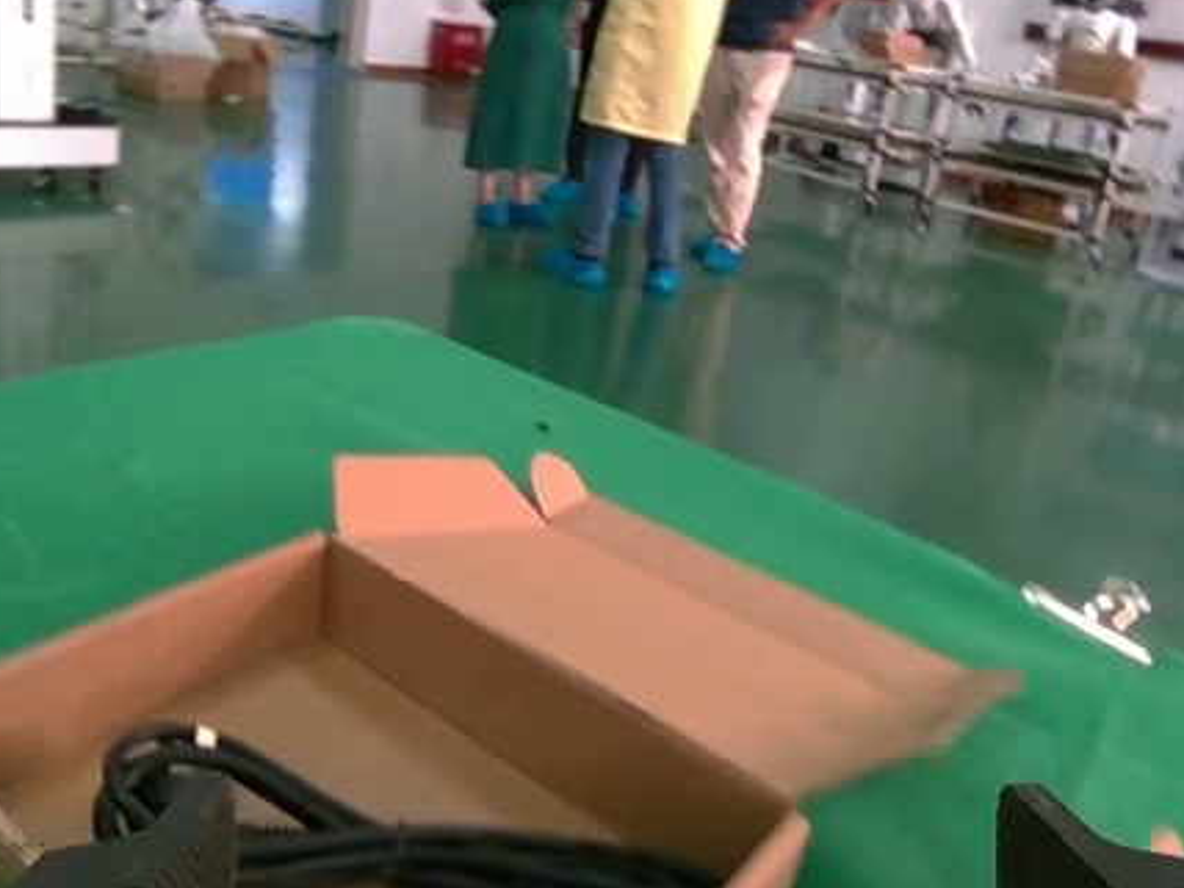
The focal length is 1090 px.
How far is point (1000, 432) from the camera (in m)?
2.754
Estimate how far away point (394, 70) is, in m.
6.352
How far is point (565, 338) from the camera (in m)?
2.996
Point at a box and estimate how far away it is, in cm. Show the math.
Location: (1083, 70)
Opposite edges: (1059, 68), (1143, 84)
Size in the image = sqrt((1143 - 1059)^2 + (84 - 68)^2) = 86 px
True size: about 34.1 cm
Distance from the camera = focal length * true size / size in the image = 1090 * 34.1 / 86 = 432.2 cm
